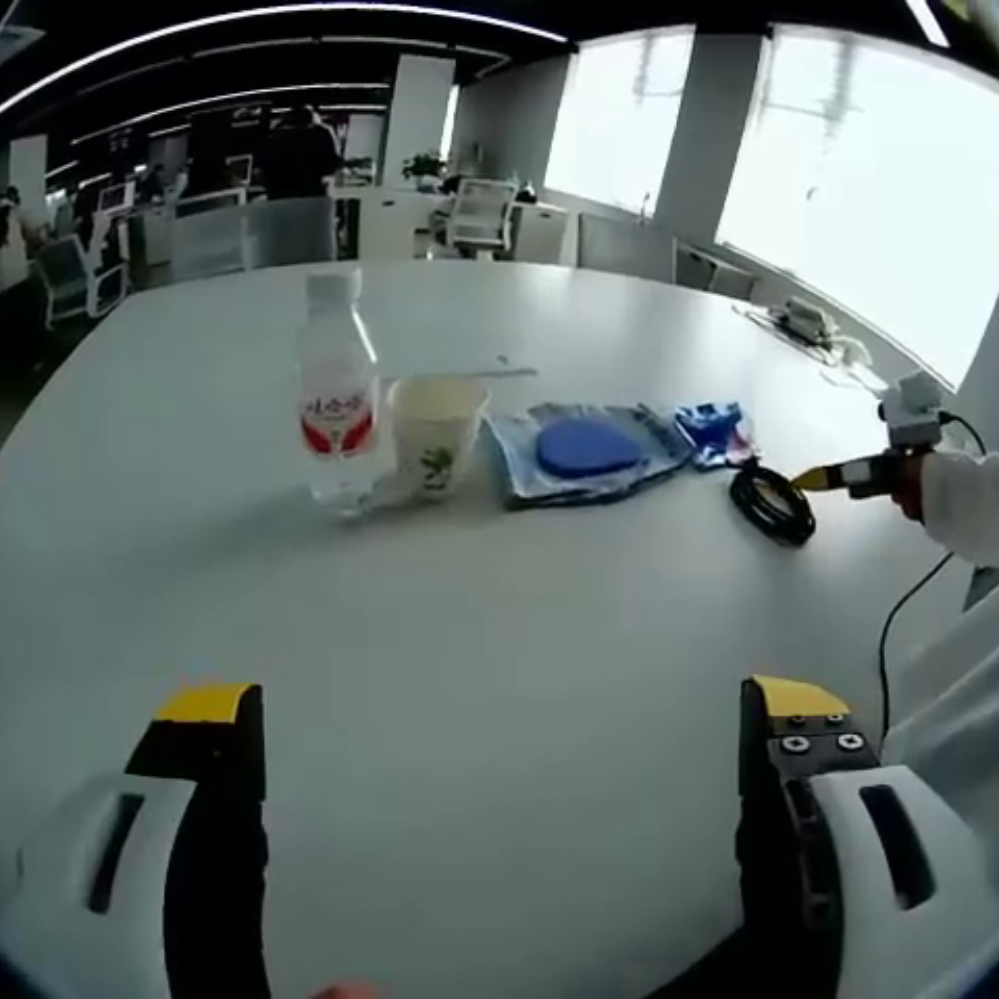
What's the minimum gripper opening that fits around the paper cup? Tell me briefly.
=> Around 0.057 m across.
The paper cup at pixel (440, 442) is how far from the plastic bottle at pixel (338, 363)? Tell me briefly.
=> Looks like 0.092 m.
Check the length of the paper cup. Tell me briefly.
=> My estimate is 0.092 m.
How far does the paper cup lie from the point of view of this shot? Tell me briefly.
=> Somewhere near 0.296 m.
